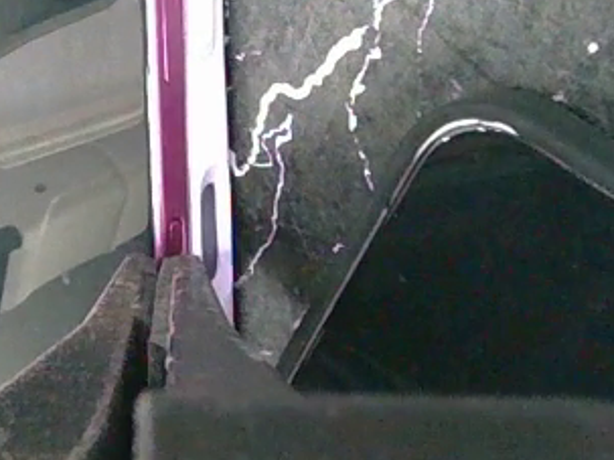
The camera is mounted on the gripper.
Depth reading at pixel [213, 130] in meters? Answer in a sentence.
Pixel [213, 130] sits about 0.154 metres away.
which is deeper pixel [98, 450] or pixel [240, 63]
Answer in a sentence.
Pixel [240, 63] is further away.
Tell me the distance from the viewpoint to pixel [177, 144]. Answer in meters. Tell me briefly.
Estimated at 0.153 metres.
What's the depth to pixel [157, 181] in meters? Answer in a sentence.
Pixel [157, 181] sits about 0.158 metres away.
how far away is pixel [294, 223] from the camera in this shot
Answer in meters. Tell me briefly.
Depth: 0.156 metres.
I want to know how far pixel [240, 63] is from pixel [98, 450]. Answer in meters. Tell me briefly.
Around 0.097 metres.
